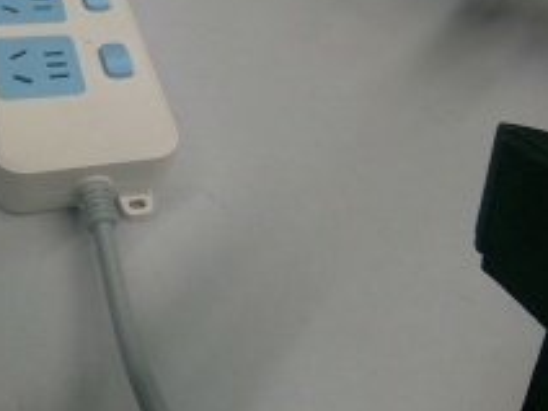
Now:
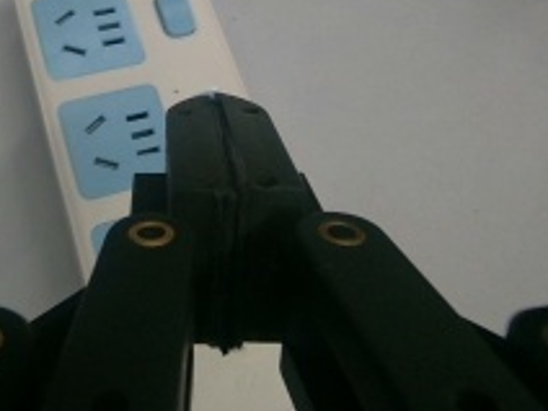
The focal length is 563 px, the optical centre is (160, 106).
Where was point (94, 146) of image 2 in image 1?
[2, 0]
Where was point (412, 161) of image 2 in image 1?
[261, 75]
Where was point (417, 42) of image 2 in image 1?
[272, 11]
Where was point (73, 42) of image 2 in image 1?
out of view
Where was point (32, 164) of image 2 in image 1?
out of view
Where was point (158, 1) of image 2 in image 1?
out of view
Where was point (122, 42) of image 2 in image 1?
out of view
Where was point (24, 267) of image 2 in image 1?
out of view
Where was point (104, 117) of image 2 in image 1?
out of view
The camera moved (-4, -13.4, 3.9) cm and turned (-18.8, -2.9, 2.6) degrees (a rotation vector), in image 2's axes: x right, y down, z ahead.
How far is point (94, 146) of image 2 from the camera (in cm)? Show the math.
Same point in image 1: (2, 0)
Lens distortion: small
With the camera's turn undone = (2, 0) rotated by (18.8, 2.9, -2.6) degrees = (5, -201)
Disparity in y = -201 − 146 = -347 px
Pixels from centre = -201 − 106 = -307 px
Depth = (focal length × move down − pixels from centre × move ahead) ÷ disparity = (563 × (-13.4) − (-307) × 3.9) ÷ (-347) = (-7544.2 − (-1197.3)) ÷ (-347) = -6346.9 ÷ (-347) = 18.3 cm
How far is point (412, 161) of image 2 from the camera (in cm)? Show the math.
Same point in image 1: (261, 75)
Lens distortion: small
With the camera's turn undone = (261, 75) rotated by (18.8, 2.9, -2.6) degrees = (294, -128)
Disparity in y = -128 − 161 = -289 px
Pixels from centre = -128 − 106 = -234 px
Depth = (focal length × move down − pixels from centre × move ahead) ÷ disparity = (563 × (-13.4) − (-234) × 3.9) ÷ (-289) = (-7544.2 − (-912.6)) ÷ (-289) = -6631.6 ÷ (-289) = 22.9 cm
